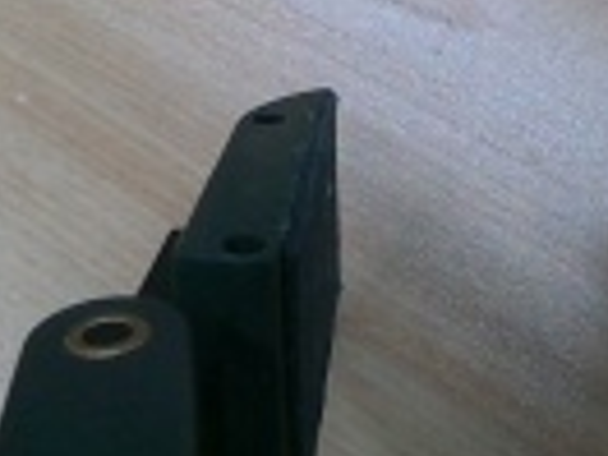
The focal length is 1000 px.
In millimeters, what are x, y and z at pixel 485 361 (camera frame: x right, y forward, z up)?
(20, 109, -14)

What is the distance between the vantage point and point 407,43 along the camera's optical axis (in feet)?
0.404

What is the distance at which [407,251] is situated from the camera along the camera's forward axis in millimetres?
114

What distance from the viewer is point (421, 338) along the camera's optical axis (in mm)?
111

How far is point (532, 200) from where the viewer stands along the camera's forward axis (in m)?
0.114

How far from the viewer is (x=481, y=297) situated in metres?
0.111

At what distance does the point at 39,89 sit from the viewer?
128 millimetres

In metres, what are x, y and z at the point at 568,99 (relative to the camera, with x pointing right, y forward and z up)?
(0.032, 0.118, 0.016)

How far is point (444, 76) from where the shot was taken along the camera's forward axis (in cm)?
12.1

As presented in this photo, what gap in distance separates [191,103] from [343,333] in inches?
1.37

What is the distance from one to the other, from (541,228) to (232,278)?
0.195 ft

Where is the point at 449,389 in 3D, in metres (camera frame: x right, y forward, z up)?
(0.016, 0.108, -0.017)

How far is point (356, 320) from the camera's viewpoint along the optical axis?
0.113 metres

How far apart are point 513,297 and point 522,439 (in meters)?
0.015

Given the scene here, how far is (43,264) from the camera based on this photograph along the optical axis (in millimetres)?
120

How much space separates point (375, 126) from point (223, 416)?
61mm

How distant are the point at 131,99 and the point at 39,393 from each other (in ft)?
0.230

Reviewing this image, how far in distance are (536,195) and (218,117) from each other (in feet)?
0.130
